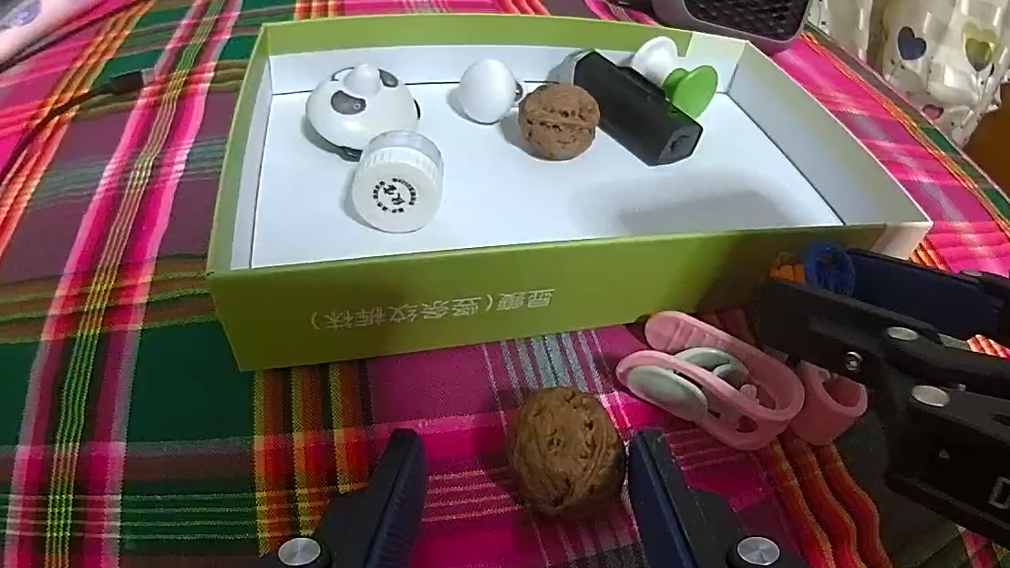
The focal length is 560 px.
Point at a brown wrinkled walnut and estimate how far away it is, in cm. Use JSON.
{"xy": [569, 464], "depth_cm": 11.1}
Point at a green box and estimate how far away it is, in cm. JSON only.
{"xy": [305, 284], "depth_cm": 11.3}
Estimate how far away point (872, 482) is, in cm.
14.0
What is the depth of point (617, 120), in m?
0.22
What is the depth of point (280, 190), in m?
0.18
